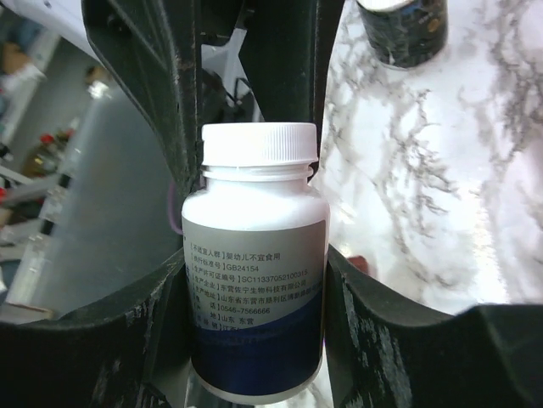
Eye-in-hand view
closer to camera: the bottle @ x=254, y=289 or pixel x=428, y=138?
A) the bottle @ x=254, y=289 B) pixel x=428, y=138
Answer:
A
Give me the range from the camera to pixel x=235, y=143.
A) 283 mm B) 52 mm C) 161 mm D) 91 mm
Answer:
D
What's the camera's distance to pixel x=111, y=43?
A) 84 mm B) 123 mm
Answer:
B
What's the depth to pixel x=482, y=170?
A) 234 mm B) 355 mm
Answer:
B
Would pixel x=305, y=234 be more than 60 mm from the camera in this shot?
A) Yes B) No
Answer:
A
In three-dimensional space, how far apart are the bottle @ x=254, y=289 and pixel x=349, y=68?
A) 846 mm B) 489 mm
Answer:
B
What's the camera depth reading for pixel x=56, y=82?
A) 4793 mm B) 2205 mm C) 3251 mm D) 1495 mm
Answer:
B
